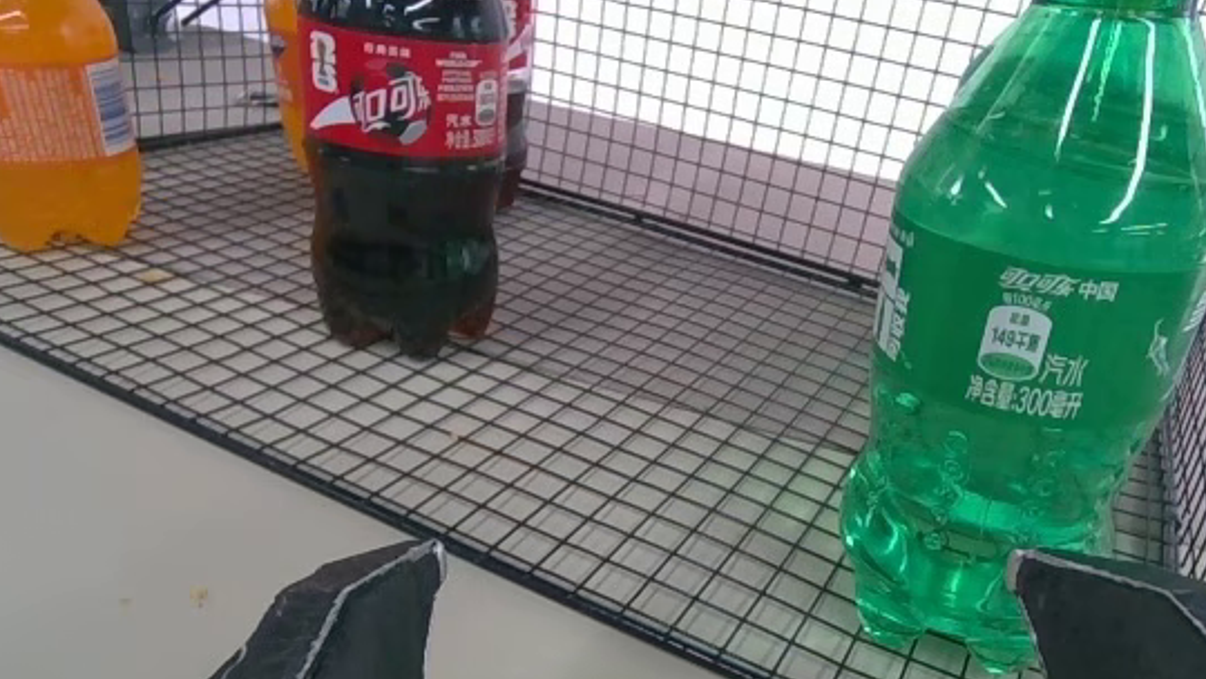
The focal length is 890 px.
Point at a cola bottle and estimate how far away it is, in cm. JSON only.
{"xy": [407, 152], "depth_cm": 26.2}
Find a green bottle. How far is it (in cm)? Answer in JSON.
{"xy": [1050, 318], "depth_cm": 15.9}
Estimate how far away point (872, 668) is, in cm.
20.0
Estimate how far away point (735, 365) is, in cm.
32.3
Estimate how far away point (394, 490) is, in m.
0.231
